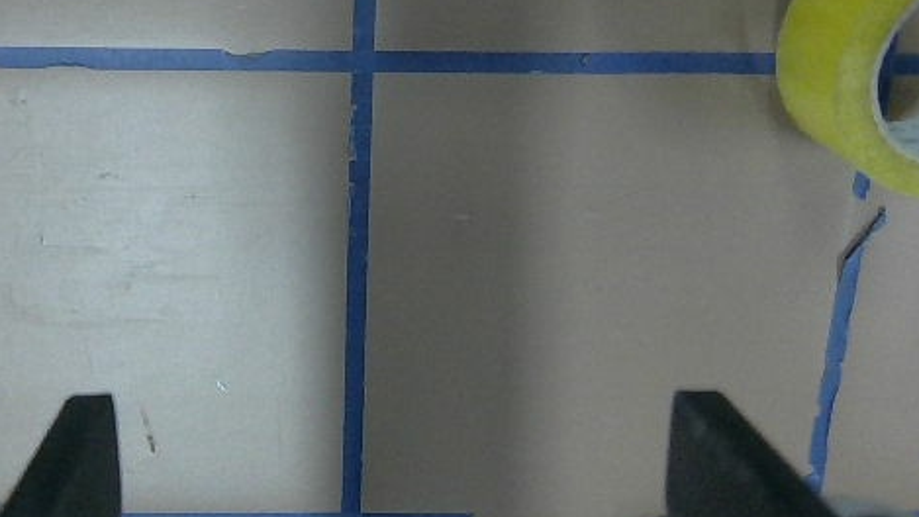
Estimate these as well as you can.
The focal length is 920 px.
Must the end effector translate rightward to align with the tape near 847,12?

yes

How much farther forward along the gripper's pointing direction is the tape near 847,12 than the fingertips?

around 23.5 cm

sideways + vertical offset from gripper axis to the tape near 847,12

right: 19.5 cm, then up: 6.5 cm

